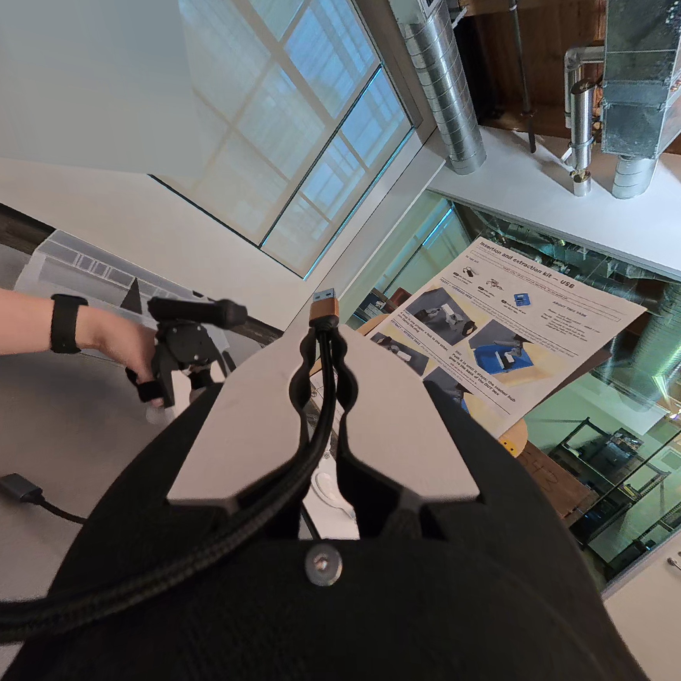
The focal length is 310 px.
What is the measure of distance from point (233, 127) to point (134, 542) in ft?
10.550

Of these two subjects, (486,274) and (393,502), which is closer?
(393,502)

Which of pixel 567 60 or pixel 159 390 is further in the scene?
pixel 567 60

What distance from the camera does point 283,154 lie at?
9.577 ft

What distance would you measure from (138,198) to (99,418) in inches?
105.68

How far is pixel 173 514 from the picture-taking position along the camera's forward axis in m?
0.059

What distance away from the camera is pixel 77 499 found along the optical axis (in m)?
0.302

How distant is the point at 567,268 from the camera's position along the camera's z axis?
12.858 feet

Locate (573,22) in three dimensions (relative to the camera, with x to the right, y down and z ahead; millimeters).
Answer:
(1647, -2257, 2339)

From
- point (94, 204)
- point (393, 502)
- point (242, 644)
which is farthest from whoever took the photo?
point (94, 204)

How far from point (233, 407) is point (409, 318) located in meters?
0.538

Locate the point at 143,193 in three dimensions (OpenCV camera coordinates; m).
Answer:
(-1.552, -1.153, 2.419)

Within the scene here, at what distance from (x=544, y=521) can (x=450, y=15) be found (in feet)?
11.744

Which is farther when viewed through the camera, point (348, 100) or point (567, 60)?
point (348, 100)

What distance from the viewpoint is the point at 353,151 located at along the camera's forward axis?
3299 millimetres

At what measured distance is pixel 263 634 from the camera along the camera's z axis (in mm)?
42

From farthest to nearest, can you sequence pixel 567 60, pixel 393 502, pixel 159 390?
pixel 567 60 > pixel 159 390 > pixel 393 502

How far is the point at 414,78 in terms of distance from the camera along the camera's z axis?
3118 millimetres

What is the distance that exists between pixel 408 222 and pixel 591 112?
1871 mm

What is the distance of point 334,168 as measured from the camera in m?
3.281

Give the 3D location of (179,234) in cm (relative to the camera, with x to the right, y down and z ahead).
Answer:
(-142.1, -93.2, 272.2)

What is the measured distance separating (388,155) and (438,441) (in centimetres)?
408.4

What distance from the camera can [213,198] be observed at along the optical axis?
2785 millimetres
